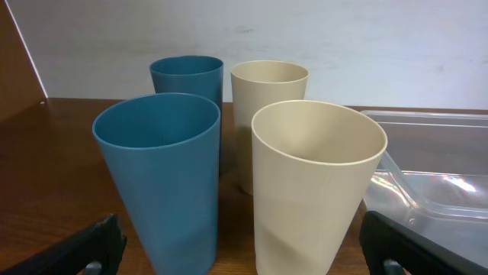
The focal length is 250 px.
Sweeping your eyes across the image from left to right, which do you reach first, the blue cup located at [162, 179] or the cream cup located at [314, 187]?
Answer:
the blue cup
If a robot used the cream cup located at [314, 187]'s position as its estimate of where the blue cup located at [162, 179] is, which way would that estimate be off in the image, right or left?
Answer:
right
